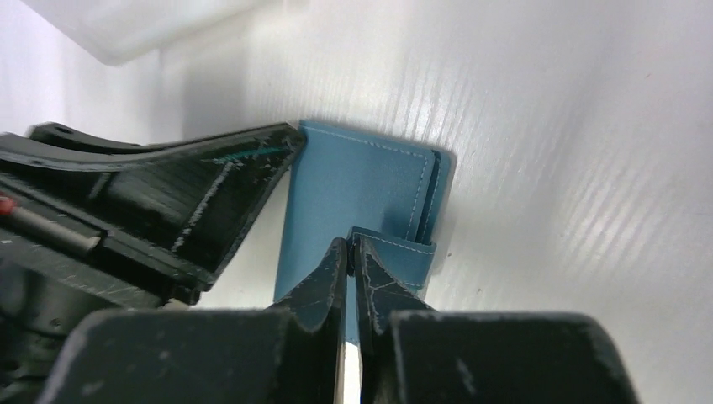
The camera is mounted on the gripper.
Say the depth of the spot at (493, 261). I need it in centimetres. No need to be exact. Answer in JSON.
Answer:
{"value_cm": 16}
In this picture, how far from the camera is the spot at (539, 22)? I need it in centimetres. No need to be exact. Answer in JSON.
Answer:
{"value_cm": 13}
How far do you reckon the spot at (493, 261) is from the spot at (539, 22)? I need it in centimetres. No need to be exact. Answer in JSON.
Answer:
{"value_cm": 10}
